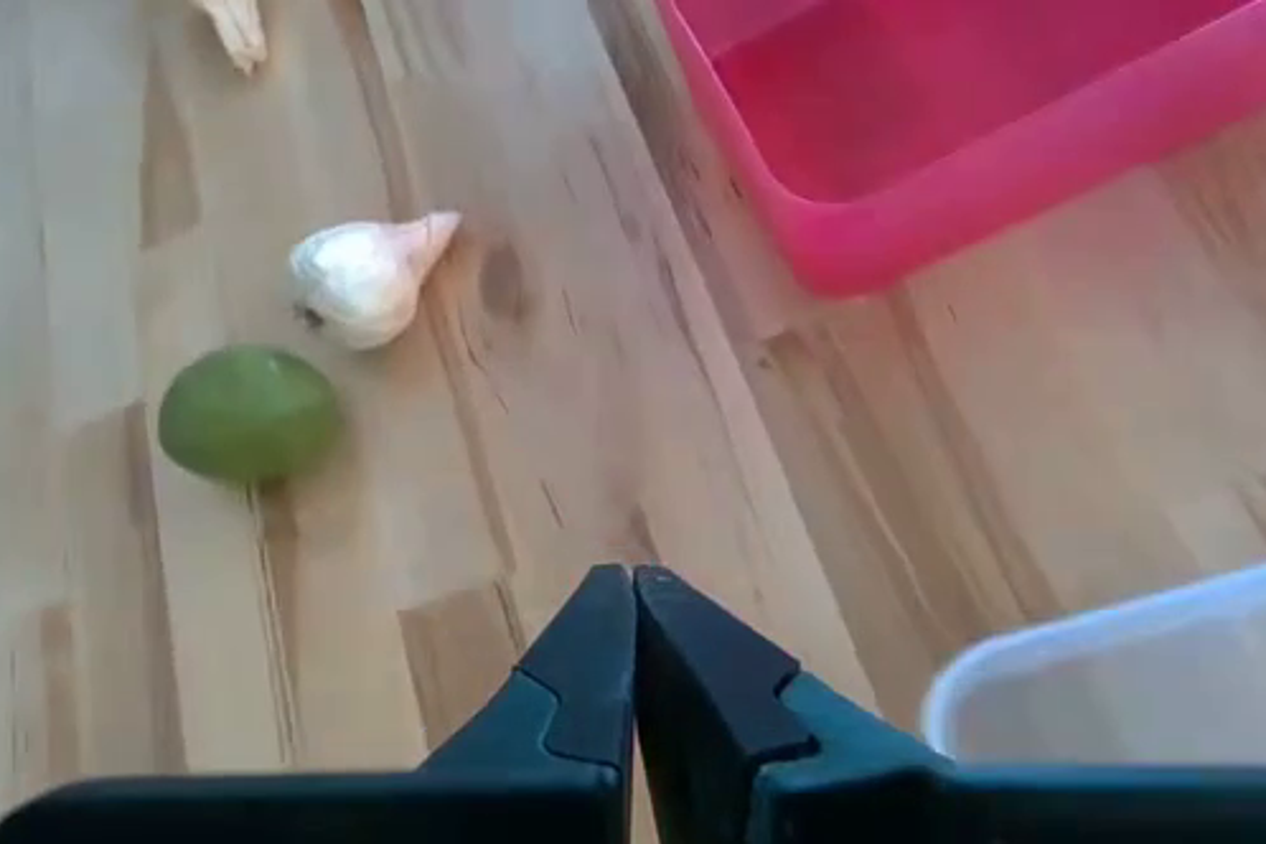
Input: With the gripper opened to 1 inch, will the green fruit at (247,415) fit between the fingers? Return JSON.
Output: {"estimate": false}
